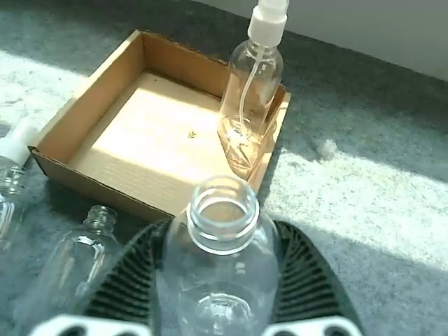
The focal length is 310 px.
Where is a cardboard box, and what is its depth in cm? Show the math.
Position in the image: (133, 141)
Opposite edges: (96, 198), (218, 60)
Size in the image = √((218 - 96)² + (198 - 60)²) = 184 px
Real size ≈ 16.2 cm
Depth = focal length · real size / size in the image = 310 · 16.2 / 184 = 27.3 cm
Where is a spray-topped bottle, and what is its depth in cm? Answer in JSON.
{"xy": [15, 153], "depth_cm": 23.1}
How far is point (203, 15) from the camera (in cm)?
38.8
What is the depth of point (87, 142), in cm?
26.3
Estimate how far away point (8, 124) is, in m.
0.261
